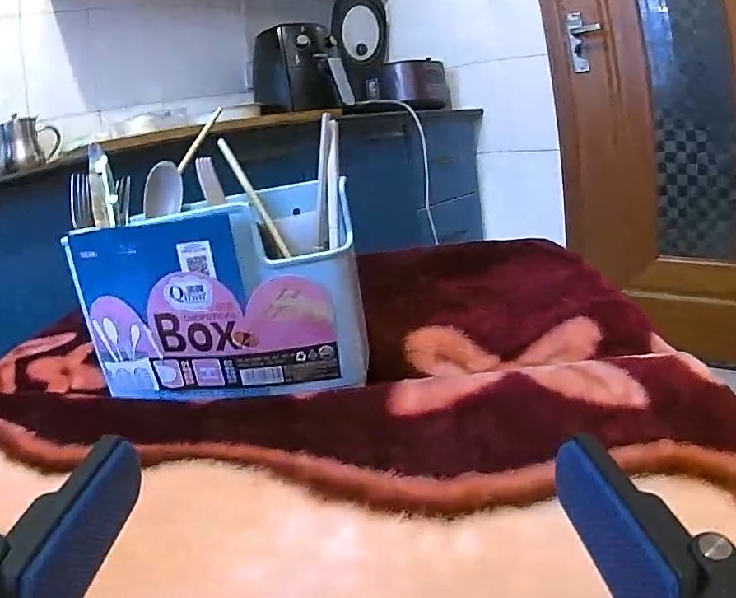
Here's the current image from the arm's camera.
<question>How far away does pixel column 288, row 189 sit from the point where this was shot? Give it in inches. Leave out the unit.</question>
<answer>12.8</answer>
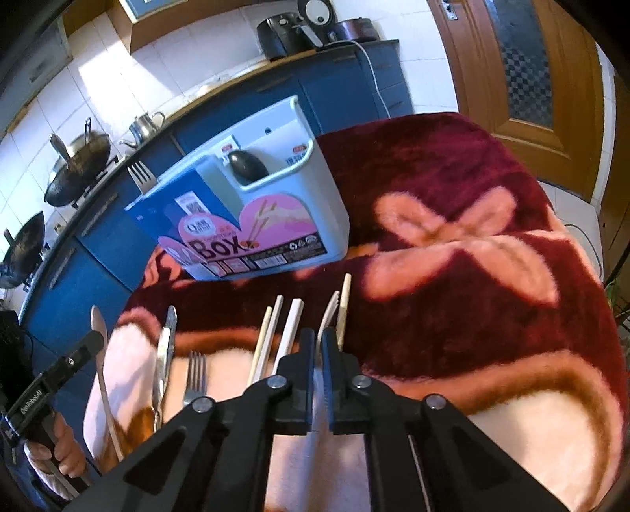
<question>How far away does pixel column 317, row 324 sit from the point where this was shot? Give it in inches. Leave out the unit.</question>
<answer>6.2</answer>
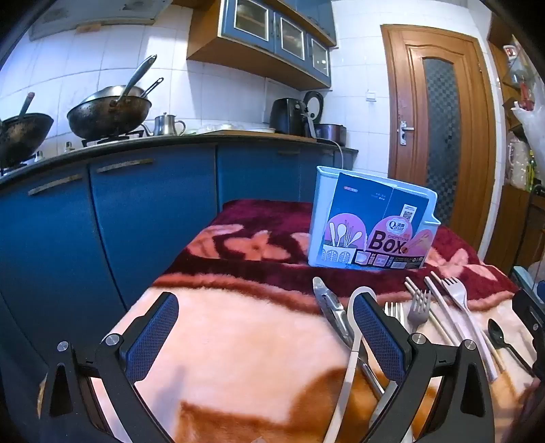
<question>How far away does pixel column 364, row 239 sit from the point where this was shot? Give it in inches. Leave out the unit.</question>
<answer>9.3</answer>
